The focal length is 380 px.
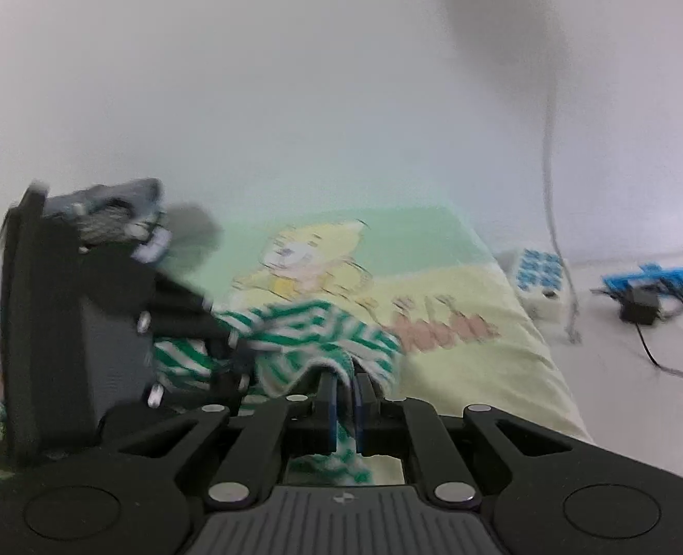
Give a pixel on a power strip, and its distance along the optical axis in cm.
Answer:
(538, 271), 56.9 cm

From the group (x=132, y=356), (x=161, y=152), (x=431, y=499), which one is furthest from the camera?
(x=161, y=152)

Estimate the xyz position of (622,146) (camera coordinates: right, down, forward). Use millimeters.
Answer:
(511, -243, 538)

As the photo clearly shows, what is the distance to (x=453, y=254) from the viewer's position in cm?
46.3

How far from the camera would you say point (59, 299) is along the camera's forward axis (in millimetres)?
95

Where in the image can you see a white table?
(613, 407)

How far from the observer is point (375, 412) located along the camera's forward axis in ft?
0.315

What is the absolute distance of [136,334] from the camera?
6.62 inches

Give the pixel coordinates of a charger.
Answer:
(641, 308)

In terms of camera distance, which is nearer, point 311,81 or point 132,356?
point 132,356

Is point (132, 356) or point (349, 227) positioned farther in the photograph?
point (349, 227)

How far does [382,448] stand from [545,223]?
0.653 m

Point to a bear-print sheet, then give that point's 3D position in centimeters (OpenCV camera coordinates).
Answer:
[315,261], at (-3.3, -2.1, 50.2)

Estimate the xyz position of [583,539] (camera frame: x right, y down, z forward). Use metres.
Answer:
(0.035, 0.037, 0.038)

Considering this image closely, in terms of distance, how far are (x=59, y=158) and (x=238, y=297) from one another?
1.602ft

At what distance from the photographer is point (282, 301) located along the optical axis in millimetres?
433

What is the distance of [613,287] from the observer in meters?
0.550

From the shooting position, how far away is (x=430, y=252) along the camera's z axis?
1.563 feet

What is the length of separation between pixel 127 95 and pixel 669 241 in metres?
1.098

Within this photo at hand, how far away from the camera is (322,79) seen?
521 mm

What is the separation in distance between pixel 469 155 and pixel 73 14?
28.87 inches
